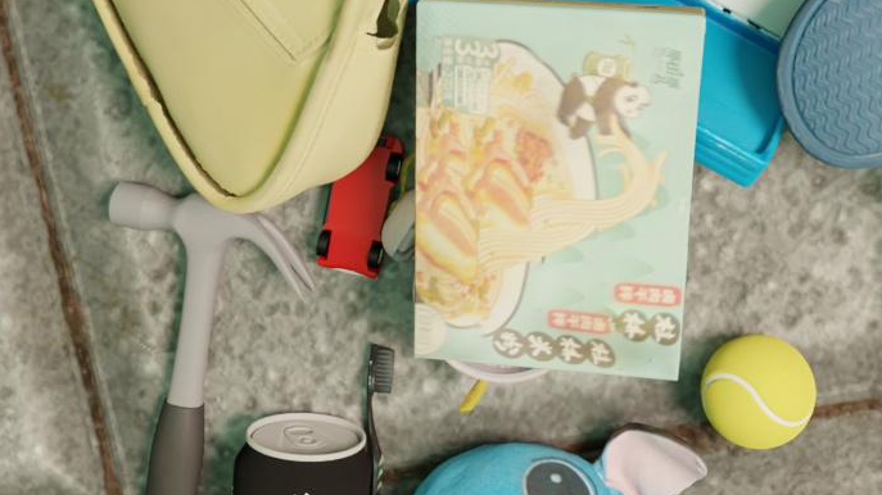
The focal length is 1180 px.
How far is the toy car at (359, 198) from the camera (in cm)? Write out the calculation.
Edges: (385, 135), (356, 274)
Actual size ≈ 8.4 cm
Size in pixels = √((385 - 356)² + (274 - 135)²) = 142 px
Distance = focal length × actual size / size in pixels = 1180 × 8.4 / 142 = 69.8 cm
